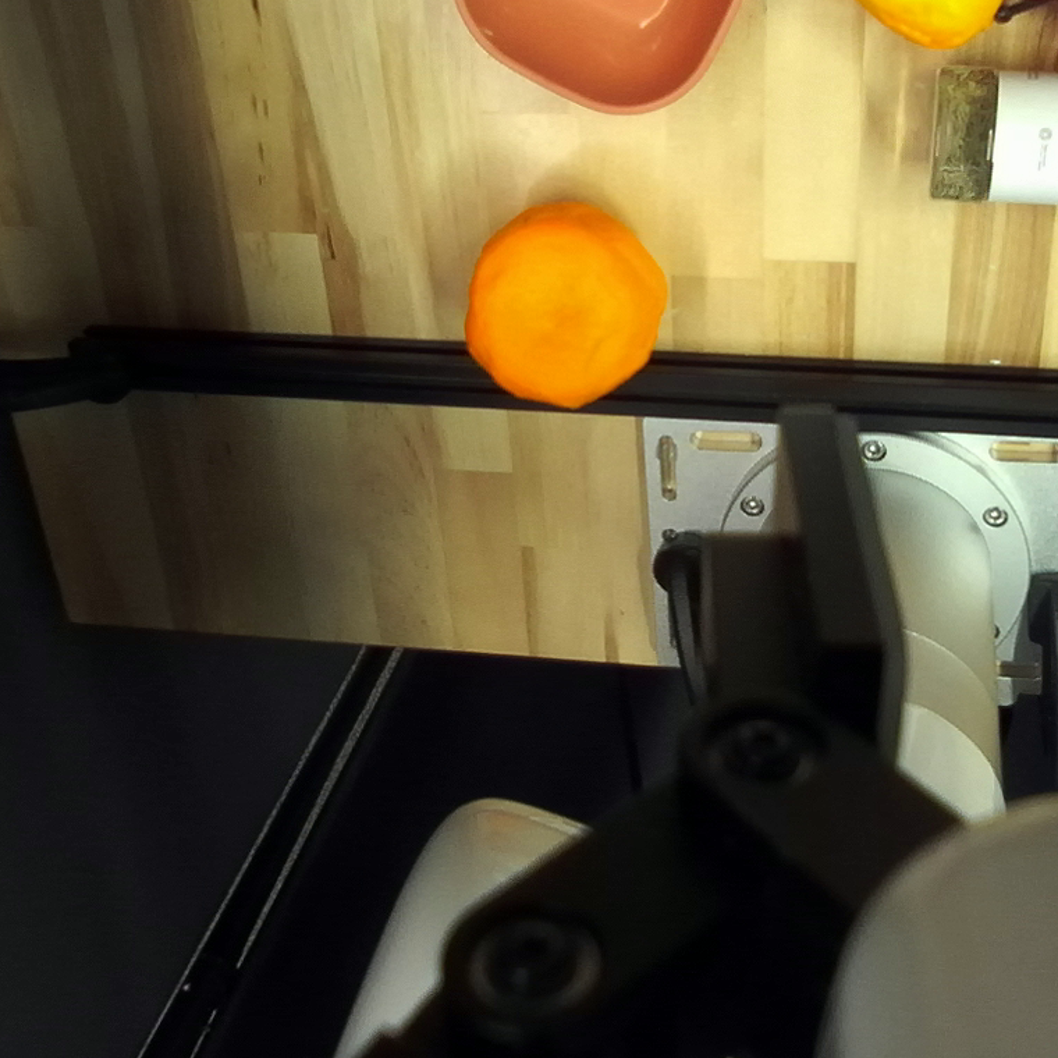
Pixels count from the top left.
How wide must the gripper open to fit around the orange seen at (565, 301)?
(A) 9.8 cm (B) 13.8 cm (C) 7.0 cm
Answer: (C)
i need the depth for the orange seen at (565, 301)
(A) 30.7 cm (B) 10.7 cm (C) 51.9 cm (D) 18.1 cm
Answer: (C)
